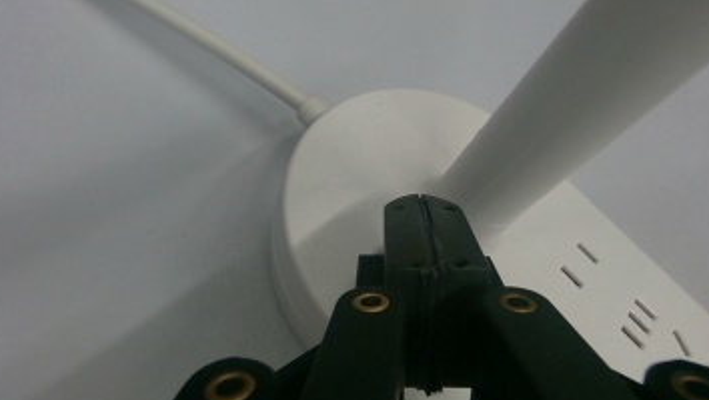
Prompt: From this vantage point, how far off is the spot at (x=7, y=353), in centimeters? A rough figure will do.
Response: ~11 centimeters

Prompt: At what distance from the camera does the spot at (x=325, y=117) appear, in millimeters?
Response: ~131 millimeters

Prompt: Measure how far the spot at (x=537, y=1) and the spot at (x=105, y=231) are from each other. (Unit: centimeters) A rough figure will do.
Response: ~27 centimeters

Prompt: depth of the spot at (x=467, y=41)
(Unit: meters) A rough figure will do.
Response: ~0.23 meters

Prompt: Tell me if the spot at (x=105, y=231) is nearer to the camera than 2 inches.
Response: no

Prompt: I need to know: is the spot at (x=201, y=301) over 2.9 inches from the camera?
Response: yes

